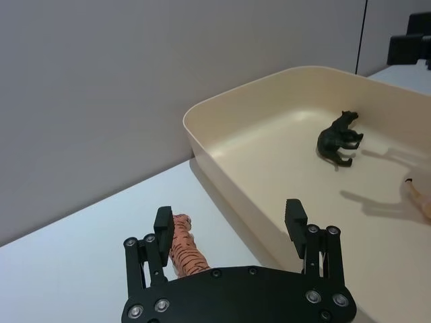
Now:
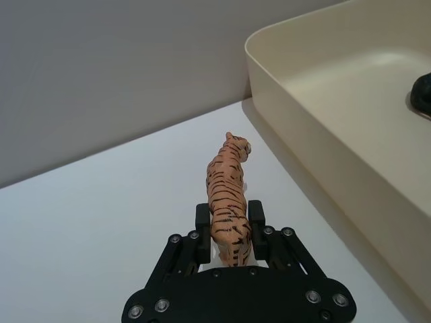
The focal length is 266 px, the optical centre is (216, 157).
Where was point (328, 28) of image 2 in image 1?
[251, 98]
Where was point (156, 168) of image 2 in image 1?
[115, 227]
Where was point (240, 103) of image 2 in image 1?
[188, 161]
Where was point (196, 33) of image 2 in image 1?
[142, 114]
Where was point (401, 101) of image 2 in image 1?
[311, 150]
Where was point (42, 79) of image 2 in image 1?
[12, 163]
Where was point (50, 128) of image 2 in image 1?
[18, 203]
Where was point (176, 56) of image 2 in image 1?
[127, 132]
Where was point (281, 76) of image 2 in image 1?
[219, 137]
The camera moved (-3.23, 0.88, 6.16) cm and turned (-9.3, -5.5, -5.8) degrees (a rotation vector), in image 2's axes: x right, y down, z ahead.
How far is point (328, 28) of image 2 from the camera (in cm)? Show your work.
Same point in image 1: (251, 98)
Lens distortion: small
Corrected for the turn = (251, 98) rotated by (9.3, 5.5, 5.8) degrees = (288, 55)
Shift in x = 288 - 328 = -40 px
Pixels from centre = 288 - 216 = 72 px
Depth = (focal length * move right - pixels from centre * move ahead) / shift = (266 * (-3.23) - 72 * 6.16) / (-40) = (-859.18 - 443.52) / (-40) = -1302.7 / (-40) = 32.6 cm
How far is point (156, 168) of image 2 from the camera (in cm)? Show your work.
Same point in image 1: (115, 227)
Lens distortion: small
Corrected for the turn = (115, 227) rotated by (9.3, 5.5, 5.8) degrees = (141, 172)
Shift in x = 141 - 156 = -15 px
Pixels from centre = 141 - 216 = -75 px
Depth = (focal length * move right - pixels from centre * move ahead) / shift = (266 * (-3.23) - (-75) * 6.16) / (-15) = (-859.18 - (-462)) / (-15) = -397.18 / (-15) = 26.5 cm
